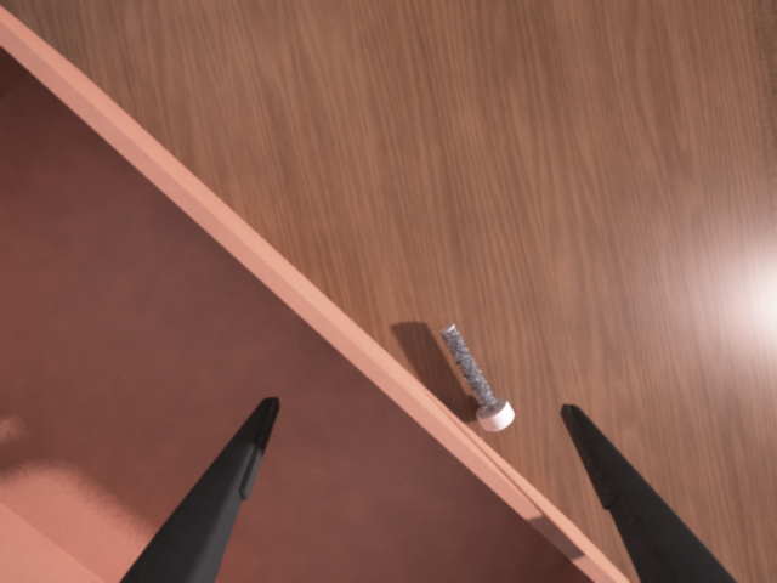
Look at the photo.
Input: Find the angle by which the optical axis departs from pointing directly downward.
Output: 7 deg.
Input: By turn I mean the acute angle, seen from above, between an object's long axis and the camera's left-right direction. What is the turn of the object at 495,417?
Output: 60 deg.
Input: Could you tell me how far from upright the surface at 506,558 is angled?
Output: 90 deg.
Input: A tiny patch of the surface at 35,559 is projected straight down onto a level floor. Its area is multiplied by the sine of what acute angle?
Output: 0 deg.
